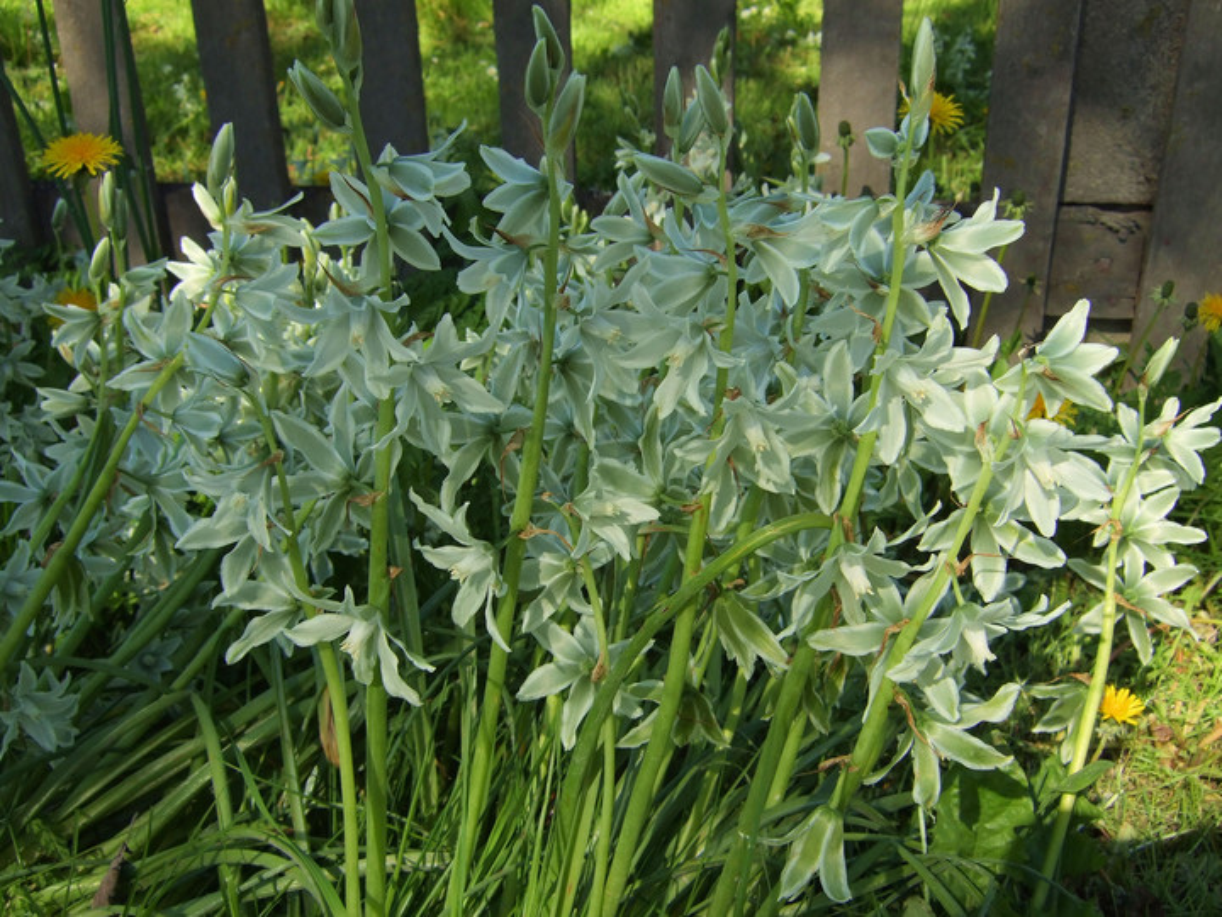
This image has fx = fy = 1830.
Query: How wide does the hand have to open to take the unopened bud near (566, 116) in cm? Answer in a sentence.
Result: My estimate is 0.8 cm.
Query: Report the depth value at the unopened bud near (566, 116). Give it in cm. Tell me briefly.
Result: Looks like 54.2 cm.
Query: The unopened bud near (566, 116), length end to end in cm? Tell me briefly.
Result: Around 2.5 cm long.
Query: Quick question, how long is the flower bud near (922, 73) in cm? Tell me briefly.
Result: 3.1 cm.
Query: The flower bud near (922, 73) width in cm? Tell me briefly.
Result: Roughly 0.7 cm.
